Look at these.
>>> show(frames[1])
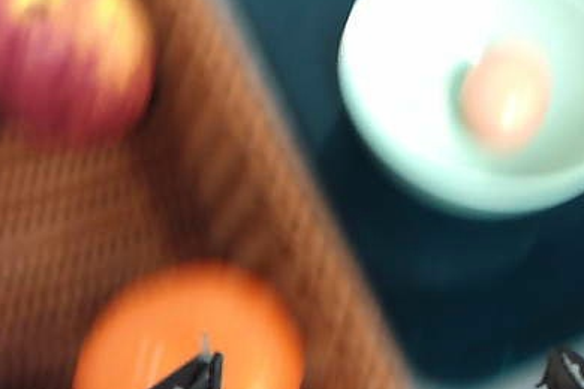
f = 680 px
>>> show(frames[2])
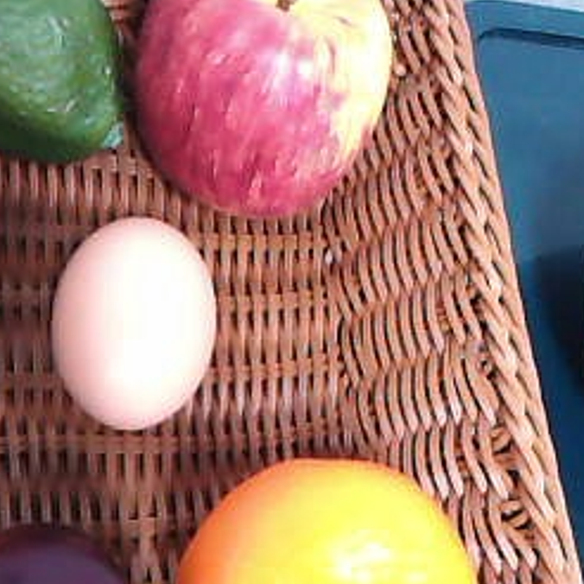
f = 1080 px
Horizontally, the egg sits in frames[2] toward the left.
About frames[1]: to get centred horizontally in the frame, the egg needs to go left.
